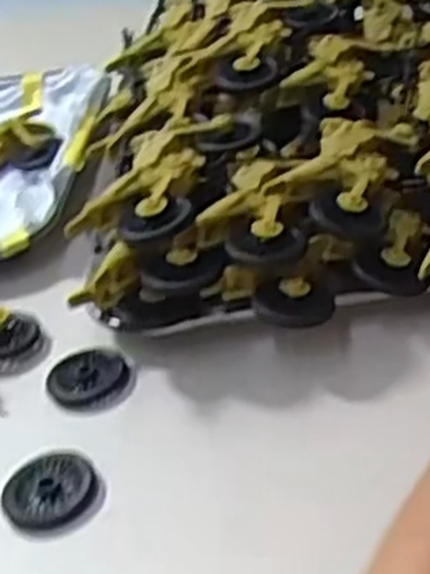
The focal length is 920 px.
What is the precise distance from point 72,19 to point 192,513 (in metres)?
0.743

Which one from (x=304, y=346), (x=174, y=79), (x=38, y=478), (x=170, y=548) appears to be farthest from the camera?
(x=174, y=79)

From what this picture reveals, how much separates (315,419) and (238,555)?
0.076 m

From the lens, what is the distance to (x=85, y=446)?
41.7 centimetres

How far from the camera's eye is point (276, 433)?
409 millimetres

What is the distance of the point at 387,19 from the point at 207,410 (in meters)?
0.320

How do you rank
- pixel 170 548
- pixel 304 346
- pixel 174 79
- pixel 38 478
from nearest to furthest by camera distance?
pixel 170 548
pixel 38 478
pixel 304 346
pixel 174 79

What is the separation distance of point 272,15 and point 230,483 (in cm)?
31.6

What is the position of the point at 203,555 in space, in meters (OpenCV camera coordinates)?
(-0.004, 0.102, 0.362)

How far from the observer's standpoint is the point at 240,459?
1.313ft

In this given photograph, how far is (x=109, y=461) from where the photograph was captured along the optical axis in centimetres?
40.9

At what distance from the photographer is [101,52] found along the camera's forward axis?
3.346 ft

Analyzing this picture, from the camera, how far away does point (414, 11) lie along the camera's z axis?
631 mm

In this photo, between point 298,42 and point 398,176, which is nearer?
point 398,176

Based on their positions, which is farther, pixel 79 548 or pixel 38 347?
pixel 38 347

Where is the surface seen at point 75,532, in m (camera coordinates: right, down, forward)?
(-0.055, 0.097, 0.380)

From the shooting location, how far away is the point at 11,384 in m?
0.464

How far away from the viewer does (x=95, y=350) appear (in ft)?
1.536

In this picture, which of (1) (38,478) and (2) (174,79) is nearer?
(1) (38,478)

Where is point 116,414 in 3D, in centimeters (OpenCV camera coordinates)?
(-4.5, 5.8, 43.3)

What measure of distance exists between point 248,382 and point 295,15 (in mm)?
264

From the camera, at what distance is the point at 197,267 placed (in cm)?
42.9

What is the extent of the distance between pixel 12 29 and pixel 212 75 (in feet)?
1.709
